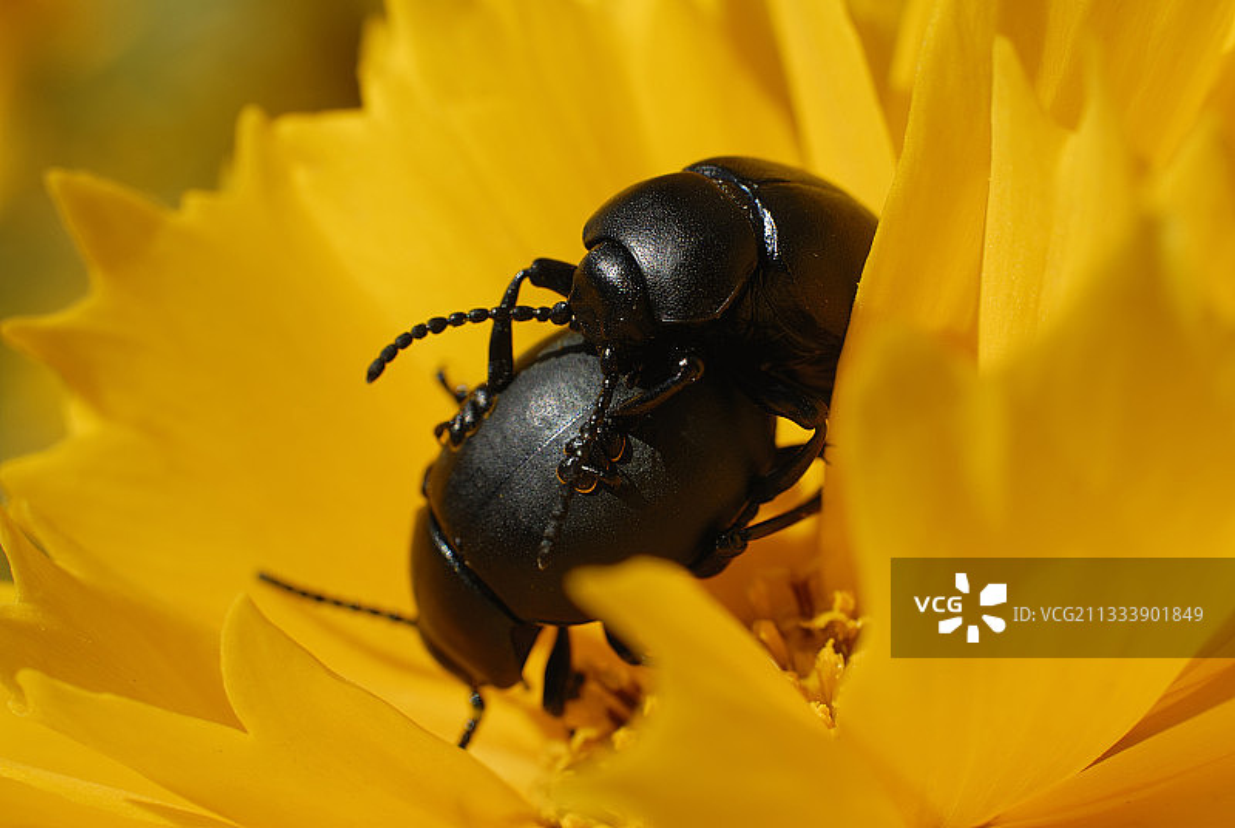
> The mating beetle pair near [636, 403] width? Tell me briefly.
9 mm or so.
